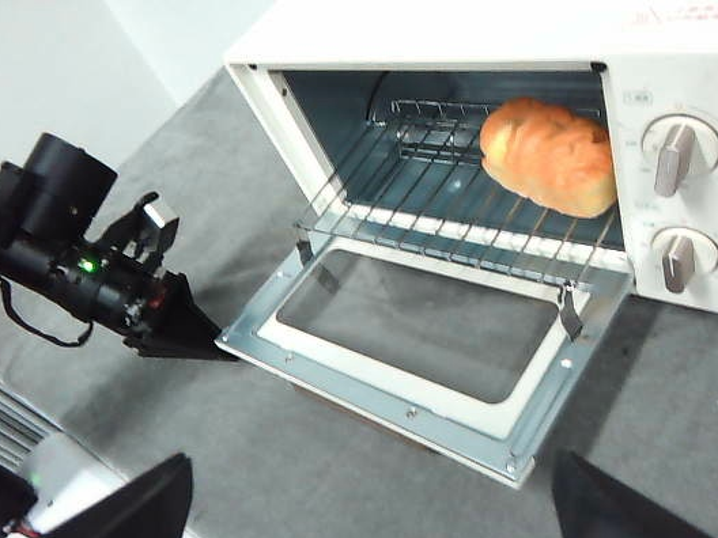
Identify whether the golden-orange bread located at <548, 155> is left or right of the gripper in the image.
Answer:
right
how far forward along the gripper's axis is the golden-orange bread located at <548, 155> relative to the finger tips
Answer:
0.286 m
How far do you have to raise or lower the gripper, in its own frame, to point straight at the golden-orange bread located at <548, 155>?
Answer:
0.032 m up
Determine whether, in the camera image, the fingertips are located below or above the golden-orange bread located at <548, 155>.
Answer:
below
